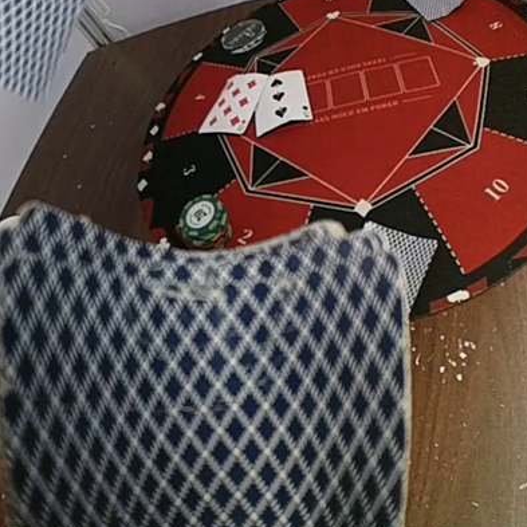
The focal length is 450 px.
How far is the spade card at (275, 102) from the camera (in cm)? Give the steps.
Actual size ≈ 5.4 cm
Edges: (257, 107), (307, 96)
Size in the image = sqrt((307 - 257)^2 + (107 - 96)^2) = 51 px
Distance = focal length * actual size / size in the image = 450 * 5.4 / 51 = 47.6 cm
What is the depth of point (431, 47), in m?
0.399
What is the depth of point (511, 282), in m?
0.264
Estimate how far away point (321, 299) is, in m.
0.051
